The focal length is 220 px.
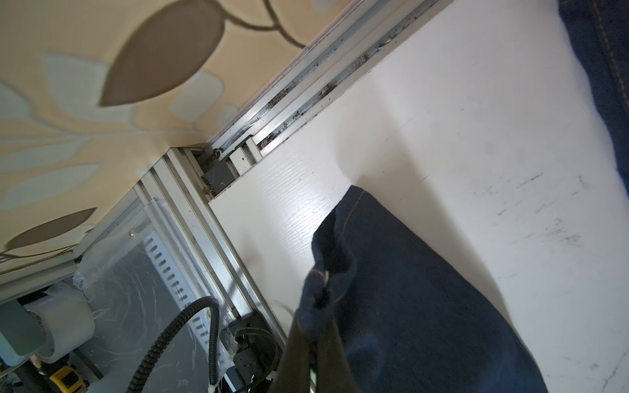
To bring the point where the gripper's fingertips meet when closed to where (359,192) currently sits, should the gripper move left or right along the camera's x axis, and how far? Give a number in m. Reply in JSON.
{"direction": "right", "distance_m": 0.045}

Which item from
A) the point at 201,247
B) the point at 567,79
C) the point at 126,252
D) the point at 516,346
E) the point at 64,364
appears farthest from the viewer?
the point at 64,364

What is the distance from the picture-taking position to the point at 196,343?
313 millimetres

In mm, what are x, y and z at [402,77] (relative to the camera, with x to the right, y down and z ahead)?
(78, -98, 193)

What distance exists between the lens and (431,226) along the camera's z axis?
20.6 cm

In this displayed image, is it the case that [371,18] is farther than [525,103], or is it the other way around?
[371,18]

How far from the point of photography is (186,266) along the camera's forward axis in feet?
0.96

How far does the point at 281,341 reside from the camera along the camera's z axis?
276mm

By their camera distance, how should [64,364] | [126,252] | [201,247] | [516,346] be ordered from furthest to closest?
[64,364] → [126,252] → [201,247] → [516,346]

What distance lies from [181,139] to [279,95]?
0.426 ft

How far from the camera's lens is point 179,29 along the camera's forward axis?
0.15m

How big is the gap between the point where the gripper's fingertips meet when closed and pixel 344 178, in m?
0.15

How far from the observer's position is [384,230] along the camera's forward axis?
211mm

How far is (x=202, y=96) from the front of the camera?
0.734ft

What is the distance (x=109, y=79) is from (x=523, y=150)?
31.7 cm

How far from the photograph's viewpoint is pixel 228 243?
10.87 inches

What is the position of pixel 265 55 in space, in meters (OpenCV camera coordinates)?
(-0.050, -0.135, 0.224)

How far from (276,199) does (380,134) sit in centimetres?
12.7

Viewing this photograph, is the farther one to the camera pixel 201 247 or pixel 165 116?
pixel 201 247

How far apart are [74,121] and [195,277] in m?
0.20

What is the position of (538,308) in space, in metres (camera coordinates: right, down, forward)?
(0.198, 0.093, 0.193)

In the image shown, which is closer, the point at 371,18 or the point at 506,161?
the point at 506,161

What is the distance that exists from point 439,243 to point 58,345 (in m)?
0.56

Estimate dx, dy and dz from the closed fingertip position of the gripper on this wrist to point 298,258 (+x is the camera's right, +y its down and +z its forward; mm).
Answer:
(-17, 16, 158)

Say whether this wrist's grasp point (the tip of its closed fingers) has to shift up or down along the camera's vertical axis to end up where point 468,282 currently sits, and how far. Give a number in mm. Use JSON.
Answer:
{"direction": "down", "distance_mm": 24}

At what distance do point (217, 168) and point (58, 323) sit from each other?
34.9cm

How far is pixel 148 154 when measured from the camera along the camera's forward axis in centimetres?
25.5
